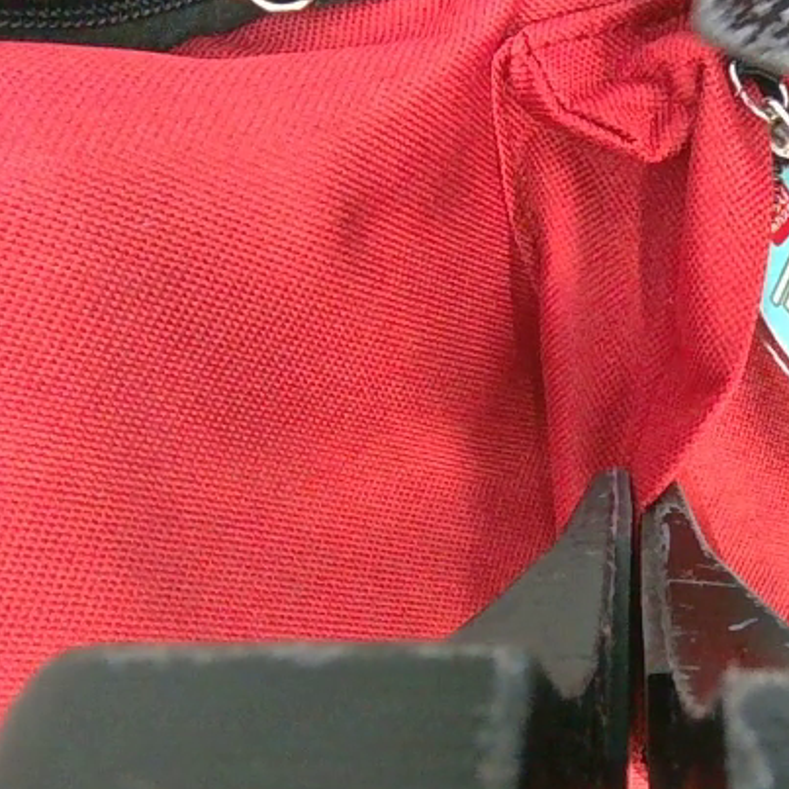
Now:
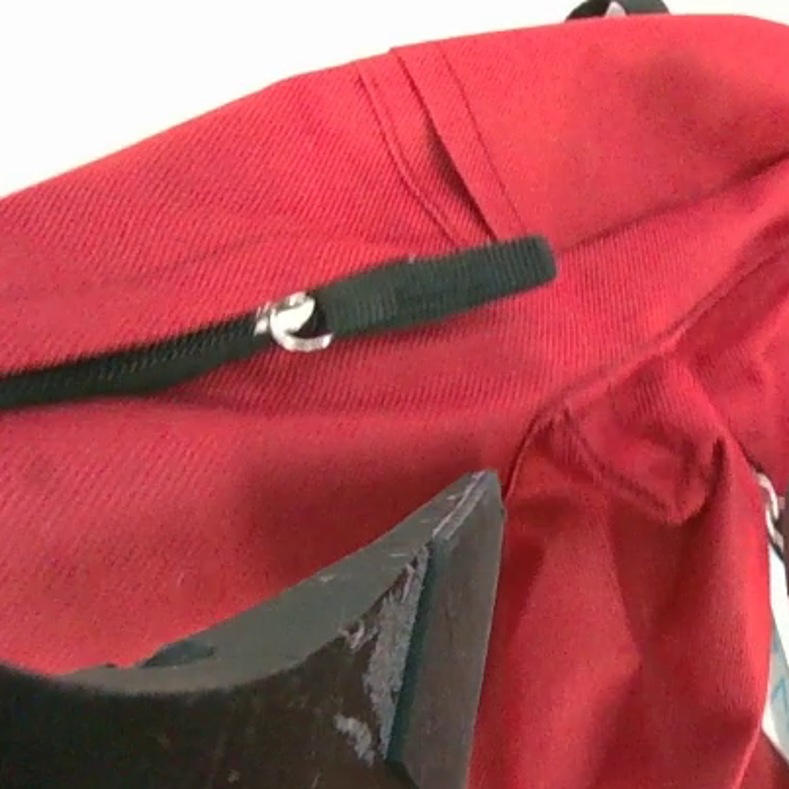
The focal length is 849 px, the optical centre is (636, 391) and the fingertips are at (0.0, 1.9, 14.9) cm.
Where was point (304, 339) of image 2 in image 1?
[281, 4]
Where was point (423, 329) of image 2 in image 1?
out of view
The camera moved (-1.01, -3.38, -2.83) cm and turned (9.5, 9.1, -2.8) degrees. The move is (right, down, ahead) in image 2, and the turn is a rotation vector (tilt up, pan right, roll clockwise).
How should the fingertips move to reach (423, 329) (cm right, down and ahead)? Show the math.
Same point in image 1: out of view, so can't triangulate
Estimated depth ≈ 16.9 cm
Right of the camera = (x - centre x) × depth / focal length = (423 - 636) × 16.9 / 849 = -4.2 cm
Down from the camera = (y - centre y) × depth / focal length = (329 - 391) × 16.9 / 849 = -1.2 cm
From the fingertips = (right, down, depth) - fingertips = (-4.2, -1.2, 16.9) - (0.0, 1.9, 14.9) = (-4.2, -3.1, 2.0) cm
Between the fingers? no
